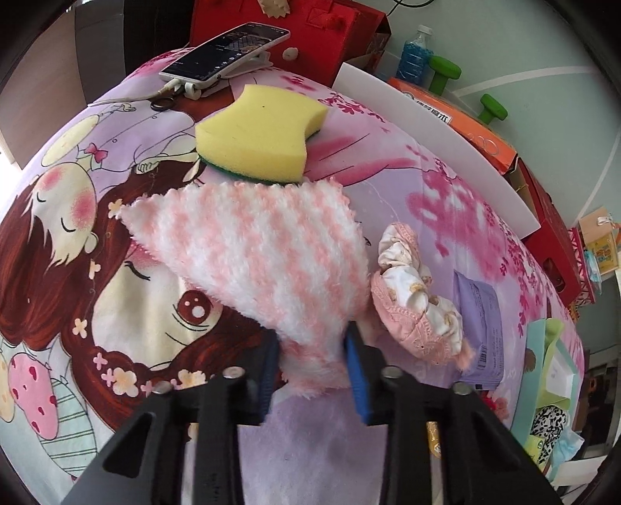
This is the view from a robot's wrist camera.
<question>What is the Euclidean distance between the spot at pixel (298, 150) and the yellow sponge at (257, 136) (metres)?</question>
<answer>0.028</answer>
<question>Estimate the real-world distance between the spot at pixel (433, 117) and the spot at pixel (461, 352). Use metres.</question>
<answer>0.290</answer>
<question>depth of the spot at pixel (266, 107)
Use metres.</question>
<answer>0.144</answer>
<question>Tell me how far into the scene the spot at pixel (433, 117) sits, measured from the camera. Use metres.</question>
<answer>0.241</answer>
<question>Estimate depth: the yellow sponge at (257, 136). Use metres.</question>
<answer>0.131</answer>
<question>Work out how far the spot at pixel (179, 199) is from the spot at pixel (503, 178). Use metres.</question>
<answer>0.394</answer>
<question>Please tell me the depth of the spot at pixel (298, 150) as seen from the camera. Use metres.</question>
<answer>0.134</answer>
